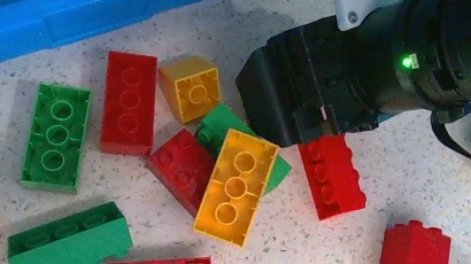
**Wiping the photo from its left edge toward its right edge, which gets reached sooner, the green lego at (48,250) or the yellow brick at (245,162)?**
the green lego

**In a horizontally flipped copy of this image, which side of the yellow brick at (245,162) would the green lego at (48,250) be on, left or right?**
right

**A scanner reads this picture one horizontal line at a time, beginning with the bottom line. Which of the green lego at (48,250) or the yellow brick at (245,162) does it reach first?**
the green lego

